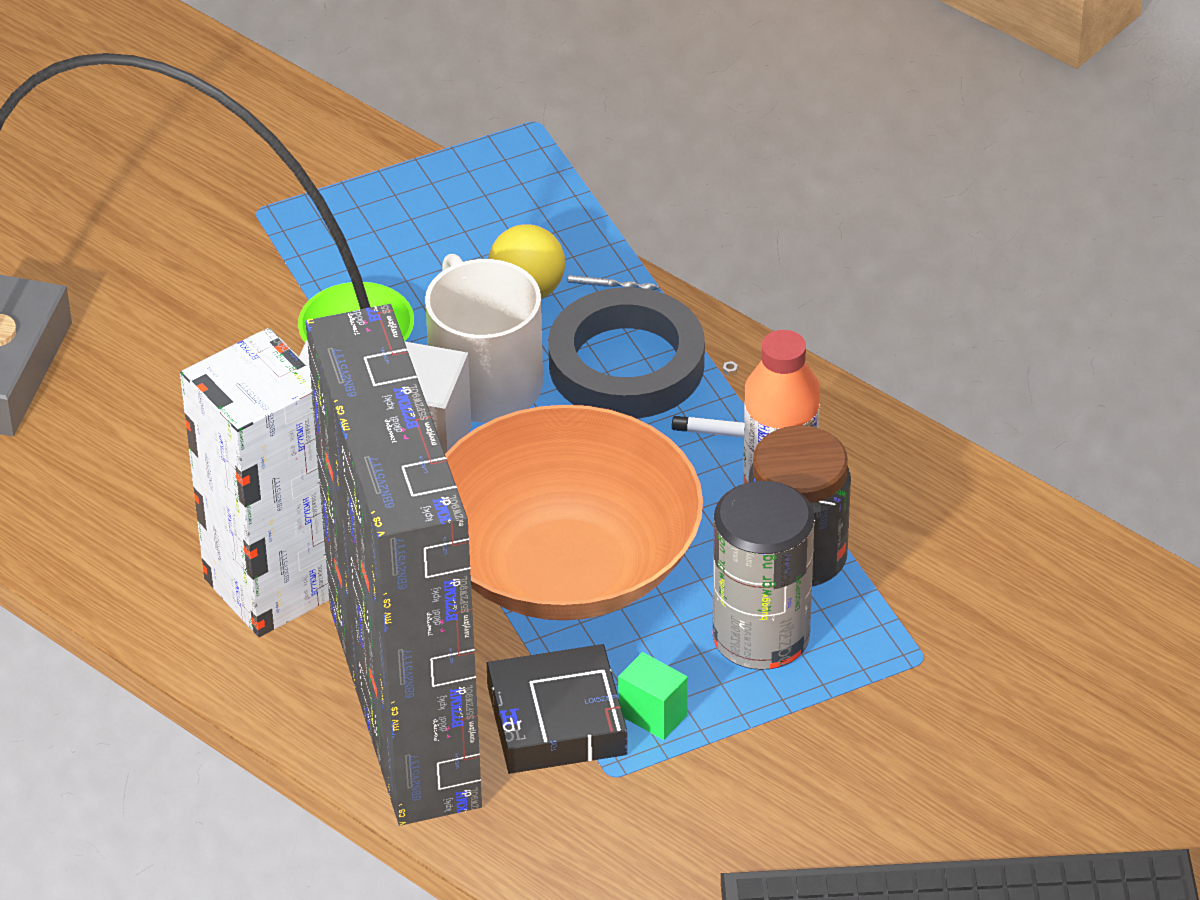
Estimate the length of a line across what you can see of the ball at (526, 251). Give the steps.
Actual span ≈ 5.3 cm
Edges: (503, 233), (561, 277)
Span in pixels = √((561 - 503)² + (277 - 233)²) = 73 px
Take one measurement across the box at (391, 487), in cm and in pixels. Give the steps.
Actual span ≈ 33.7 cm
Edges: (376, 306), (421, 820)
Span in pixels = √((421 - 376)² + (820 - 306)²) = 516 px
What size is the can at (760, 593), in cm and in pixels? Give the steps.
Actual span ≈ 13.3 cm
Edges: (758, 669), (765, 481)
Span in pixels = √((765 - 758)² + (669 - 481)²) = 188 px
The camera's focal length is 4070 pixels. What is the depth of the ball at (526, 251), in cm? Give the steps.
Depth = focal length · actual span / span in pixels = 4070 · 5.3 / 73 = 295.5 cm
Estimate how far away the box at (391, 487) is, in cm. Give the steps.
Depth = focal length · actual span / span in pixels = 4070 · 33.7 / 516 = 265.8 cm
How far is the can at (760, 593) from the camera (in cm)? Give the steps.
Depth = focal length · actual span / span in pixels = 4070 · 13.3 / 188 = 287.9 cm
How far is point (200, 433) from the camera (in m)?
2.68
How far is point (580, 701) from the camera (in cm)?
268.4
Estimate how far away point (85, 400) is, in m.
2.93
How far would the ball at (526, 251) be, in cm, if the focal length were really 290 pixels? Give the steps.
Depth = focal length · actual span / span in pixels = 290 · 5.3 / 73 = 21.1 cm
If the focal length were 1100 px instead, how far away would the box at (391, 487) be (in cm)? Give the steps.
Depth = focal length · actual span / span in pixels = 1100 · 33.7 / 516 = 71.8 cm
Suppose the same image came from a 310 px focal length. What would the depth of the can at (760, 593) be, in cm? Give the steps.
Depth = focal length · actual span / span in pixels = 310 · 13.3 / 188 = 21.9 cm
